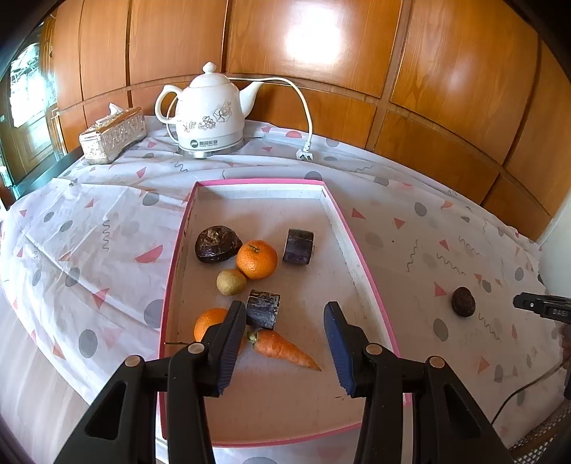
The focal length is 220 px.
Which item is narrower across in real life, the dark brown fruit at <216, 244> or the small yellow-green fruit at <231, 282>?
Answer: The small yellow-green fruit
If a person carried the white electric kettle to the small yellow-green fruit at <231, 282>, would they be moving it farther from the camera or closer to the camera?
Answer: Closer
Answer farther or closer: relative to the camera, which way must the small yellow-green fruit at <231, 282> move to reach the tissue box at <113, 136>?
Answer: Farther
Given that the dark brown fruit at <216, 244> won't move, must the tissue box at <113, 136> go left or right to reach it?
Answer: Right
